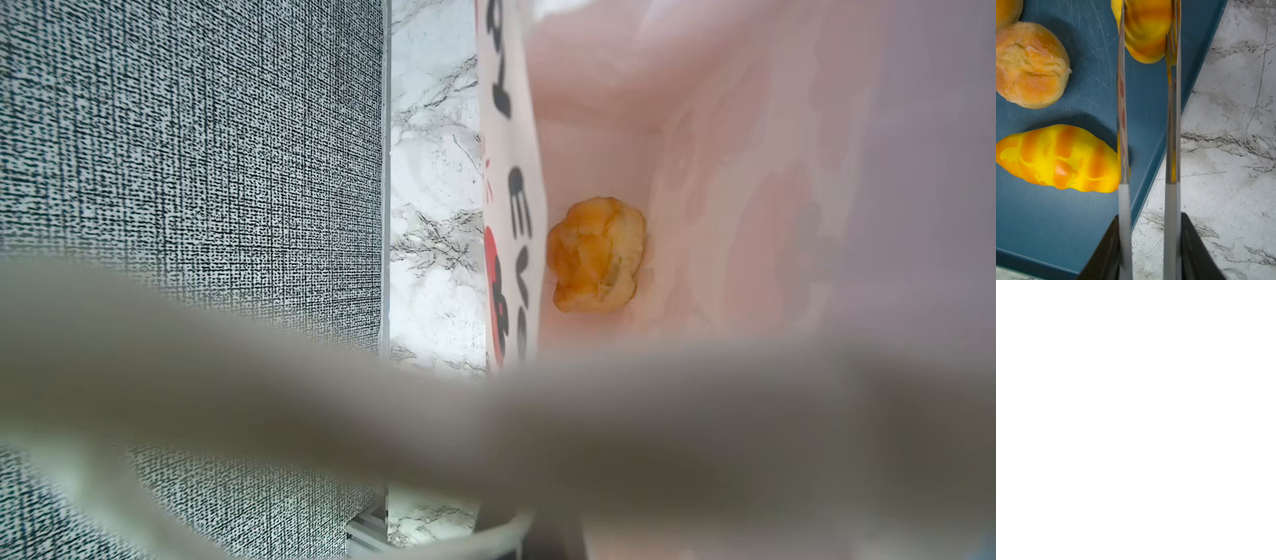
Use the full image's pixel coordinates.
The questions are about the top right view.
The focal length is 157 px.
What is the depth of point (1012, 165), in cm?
14.1
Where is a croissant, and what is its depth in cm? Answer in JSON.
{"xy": [1057, 157], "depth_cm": 13.7}
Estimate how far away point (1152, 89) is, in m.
0.171
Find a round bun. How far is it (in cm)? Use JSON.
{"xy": [1027, 66], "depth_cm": 12.6}
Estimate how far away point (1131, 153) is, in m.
0.181
